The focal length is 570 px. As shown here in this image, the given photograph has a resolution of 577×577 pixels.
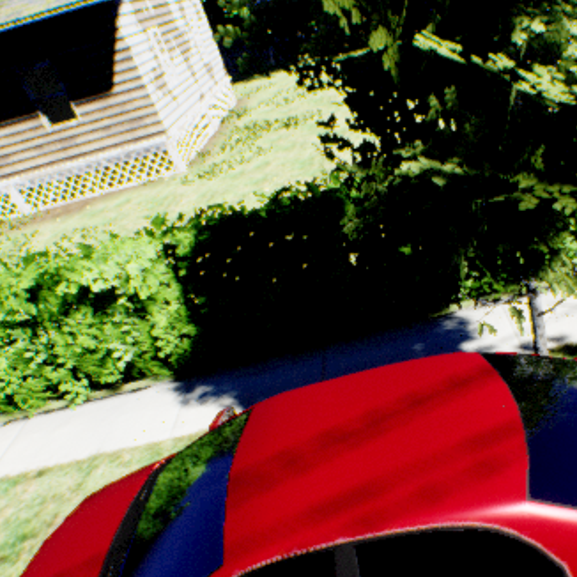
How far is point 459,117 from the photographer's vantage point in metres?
3.21

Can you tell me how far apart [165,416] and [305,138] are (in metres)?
12.4

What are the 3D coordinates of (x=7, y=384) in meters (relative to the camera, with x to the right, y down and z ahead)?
(-3.52, 1.33, 8.07)

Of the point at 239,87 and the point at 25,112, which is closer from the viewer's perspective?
the point at 25,112

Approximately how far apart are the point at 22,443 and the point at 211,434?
14.4 feet

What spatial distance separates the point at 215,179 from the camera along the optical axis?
54.2 ft

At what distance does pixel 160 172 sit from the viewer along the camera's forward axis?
1915cm

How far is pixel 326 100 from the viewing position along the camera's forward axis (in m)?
22.1

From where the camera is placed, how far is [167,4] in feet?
70.4

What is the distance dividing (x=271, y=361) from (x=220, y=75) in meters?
20.9

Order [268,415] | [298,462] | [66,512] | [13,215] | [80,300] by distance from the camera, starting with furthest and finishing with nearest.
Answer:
[13,215], [80,300], [66,512], [268,415], [298,462]

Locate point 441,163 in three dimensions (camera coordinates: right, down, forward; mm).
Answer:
(940, -733, 3424)

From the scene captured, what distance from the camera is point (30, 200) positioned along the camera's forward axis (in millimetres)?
21114

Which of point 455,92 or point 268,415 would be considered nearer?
point 455,92

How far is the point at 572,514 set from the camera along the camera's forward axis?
7.92 feet

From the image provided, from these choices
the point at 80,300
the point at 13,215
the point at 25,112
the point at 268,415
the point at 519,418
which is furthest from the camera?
the point at 13,215

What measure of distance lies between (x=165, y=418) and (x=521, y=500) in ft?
16.7

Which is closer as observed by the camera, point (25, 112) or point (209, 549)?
point (209, 549)

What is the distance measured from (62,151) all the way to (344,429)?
17227 millimetres

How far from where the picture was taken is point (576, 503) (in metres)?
2.45

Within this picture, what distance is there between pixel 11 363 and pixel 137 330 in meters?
1.65

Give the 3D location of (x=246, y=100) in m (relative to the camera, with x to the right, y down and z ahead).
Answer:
(-1.47, -8.12, 27.54)

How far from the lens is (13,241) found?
16963mm
